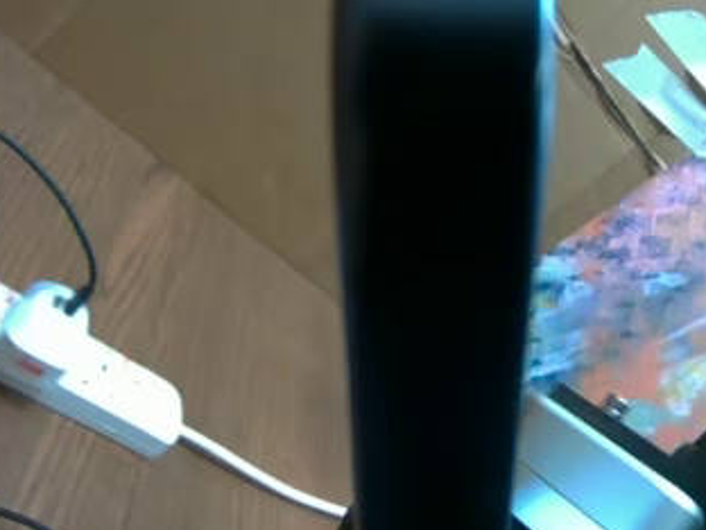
how far is the spot at (306, 220) from the spot at (188, 284) in real life
Report lengths in m.
Answer:
0.214 m.
the depth at the spot at (28, 71) (m)?
Answer:
0.795 m.
What's the depth of the spot at (175, 379) in this frame (m)?
Answer:
0.659 m.
Could you work out the distance between the spot at (582, 320) and the spot at (679, 105) (m)?
Answer:
0.353 m.
